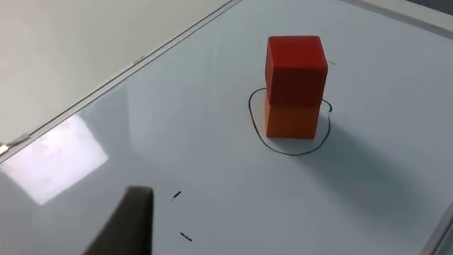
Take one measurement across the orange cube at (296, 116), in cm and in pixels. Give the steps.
Physical size ≈ 5.2 cm
Endpoints: (265, 115), (318, 118)
Size in the image = √((318 - 265)² + (118 - 115)²) = 53 px
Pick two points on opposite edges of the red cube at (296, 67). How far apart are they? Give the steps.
Physical size ≈ 6.7 cm
Endpoints: (296, 36), (296, 105)
Size in the image = 105 - 36 = 69 px
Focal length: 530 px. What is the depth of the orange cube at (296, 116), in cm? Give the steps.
Distance from the camera = focal length × physical size / size in the image = 530 × 5.2 / 53 = 52.0 cm
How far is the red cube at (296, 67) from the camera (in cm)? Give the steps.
Distance from the camera = focal length × physical size / size in the image = 530 × 6.7 / 69 = 51.5 cm
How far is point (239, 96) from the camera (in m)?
0.611
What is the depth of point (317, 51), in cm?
50.1
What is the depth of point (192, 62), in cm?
66.9
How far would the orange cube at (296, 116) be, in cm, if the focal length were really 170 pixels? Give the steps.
Distance from the camera = focal length × physical size / size in the image = 170 × 5.2 / 53 = 16.7 cm
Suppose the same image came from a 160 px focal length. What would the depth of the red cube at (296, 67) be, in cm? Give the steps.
Distance from the camera = focal length × physical size / size in the image = 160 × 6.7 / 69 = 15.5 cm
